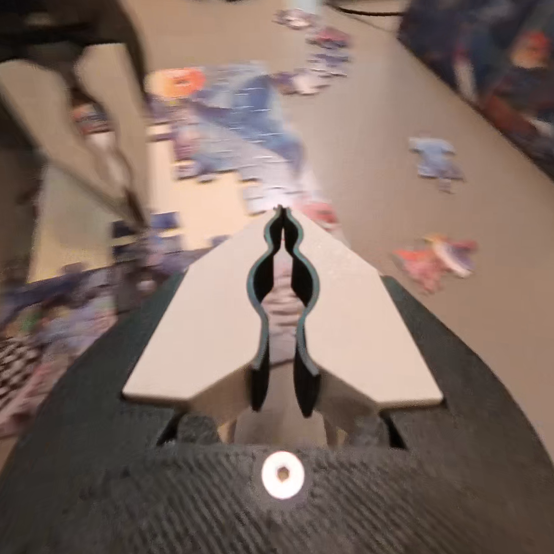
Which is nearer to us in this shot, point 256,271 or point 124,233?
point 256,271
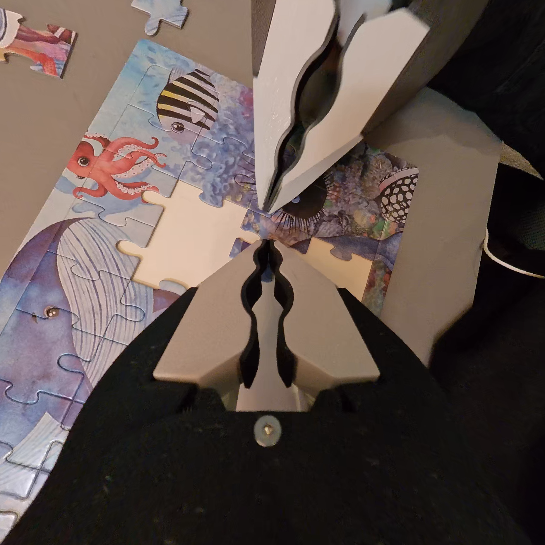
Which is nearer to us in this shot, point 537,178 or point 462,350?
point 462,350
